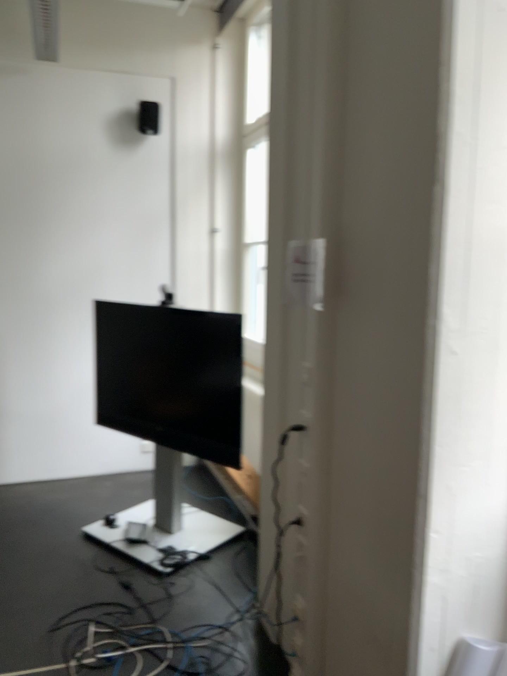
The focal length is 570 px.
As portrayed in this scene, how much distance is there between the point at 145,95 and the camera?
421cm

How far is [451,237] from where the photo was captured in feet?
4.53

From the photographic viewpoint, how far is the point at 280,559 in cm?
247

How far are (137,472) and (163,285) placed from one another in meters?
1.46

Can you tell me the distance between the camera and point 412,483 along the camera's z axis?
154cm

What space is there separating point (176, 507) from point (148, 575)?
0.69m

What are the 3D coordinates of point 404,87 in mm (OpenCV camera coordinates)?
(418, -671, 1567)

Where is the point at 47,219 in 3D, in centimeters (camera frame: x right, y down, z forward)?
(-148, -81, 411)

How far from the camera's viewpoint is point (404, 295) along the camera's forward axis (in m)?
1.58

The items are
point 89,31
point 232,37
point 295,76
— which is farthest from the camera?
point 232,37

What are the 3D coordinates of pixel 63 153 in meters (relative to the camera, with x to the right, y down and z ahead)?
(-1.36, -1.27, 4.09)

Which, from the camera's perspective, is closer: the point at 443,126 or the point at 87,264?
the point at 443,126

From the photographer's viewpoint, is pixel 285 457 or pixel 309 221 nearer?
pixel 309 221

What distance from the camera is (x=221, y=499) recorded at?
3916 millimetres

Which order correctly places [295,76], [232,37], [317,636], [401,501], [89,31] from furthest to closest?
[232,37] > [89,31] > [295,76] > [317,636] > [401,501]

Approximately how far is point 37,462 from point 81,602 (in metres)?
1.78

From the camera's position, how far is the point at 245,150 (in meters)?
4.50

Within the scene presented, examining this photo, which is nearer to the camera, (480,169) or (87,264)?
(480,169)

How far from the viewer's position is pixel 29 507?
3.81 metres

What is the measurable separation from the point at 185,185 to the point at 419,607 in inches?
140

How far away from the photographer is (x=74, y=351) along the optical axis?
4.28 metres

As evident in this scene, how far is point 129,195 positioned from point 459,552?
3.53 metres

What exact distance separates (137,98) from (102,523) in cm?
300
